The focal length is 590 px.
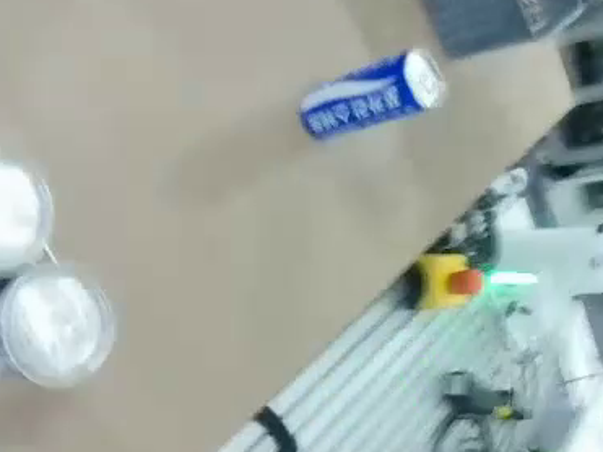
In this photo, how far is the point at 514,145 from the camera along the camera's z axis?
81.5 cm

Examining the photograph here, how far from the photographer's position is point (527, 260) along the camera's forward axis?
0.912 m

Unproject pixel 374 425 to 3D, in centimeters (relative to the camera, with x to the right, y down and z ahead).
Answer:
(9.9, 27.0, 76.8)

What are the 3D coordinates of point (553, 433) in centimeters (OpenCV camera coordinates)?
(52.1, 42.0, 109.0)

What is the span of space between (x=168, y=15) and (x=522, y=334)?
79.8cm

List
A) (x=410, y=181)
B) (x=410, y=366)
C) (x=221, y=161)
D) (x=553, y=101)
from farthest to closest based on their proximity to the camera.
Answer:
1. (x=553, y=101)
2. (x=410, y=366)
3. (x=410, y=181)
4. (x=221, y=161)

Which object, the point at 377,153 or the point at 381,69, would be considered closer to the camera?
the point at 381,69

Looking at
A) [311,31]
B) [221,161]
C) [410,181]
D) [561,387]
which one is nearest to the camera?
[221,161]

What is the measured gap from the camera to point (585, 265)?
2.730 ft

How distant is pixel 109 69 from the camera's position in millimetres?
432

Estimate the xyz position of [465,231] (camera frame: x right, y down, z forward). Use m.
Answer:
(0.265, 0.006, 0.934)

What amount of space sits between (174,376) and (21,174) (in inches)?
9.60

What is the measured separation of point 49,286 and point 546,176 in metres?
2.732

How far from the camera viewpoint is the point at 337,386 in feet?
2.410

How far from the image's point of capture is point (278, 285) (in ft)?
1.703

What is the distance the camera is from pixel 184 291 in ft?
1.499

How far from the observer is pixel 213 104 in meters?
0.492

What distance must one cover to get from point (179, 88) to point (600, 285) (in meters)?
0.697

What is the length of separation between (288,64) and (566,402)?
3.201 ft

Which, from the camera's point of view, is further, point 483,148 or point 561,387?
point 561,387

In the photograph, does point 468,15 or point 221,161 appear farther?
point 468,15

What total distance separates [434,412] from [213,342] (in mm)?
509

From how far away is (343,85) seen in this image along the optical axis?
0.516 meters
